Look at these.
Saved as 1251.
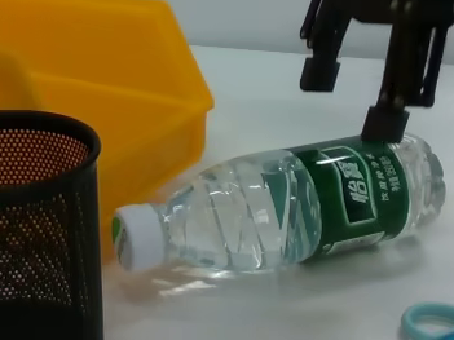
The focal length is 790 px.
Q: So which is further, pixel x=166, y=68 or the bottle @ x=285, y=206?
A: pixel x=166, y=68
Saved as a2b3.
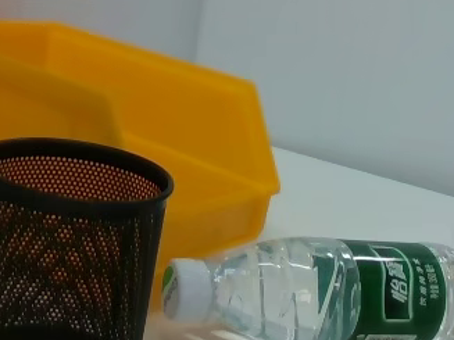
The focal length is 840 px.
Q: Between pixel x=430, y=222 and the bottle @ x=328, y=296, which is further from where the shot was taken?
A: pixel x=430, y=222
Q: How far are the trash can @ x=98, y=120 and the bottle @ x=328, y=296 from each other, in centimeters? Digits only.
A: 15.2
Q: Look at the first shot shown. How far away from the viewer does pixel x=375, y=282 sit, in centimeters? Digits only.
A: 41.9
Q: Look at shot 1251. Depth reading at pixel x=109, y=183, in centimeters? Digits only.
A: 40.4
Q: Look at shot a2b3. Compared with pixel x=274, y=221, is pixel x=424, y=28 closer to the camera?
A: nope
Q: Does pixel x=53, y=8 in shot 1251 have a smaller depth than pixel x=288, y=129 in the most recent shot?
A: yep
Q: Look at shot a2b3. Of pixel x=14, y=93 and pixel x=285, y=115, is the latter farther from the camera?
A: yep
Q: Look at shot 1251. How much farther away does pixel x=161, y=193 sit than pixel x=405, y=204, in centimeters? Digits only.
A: 8.3
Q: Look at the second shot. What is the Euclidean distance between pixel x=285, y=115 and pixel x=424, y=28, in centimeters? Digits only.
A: 16.8
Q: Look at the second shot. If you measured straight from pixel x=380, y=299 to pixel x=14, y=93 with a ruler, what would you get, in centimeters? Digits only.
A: 23.1
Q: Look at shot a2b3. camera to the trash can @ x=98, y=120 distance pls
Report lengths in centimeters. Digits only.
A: 44.1
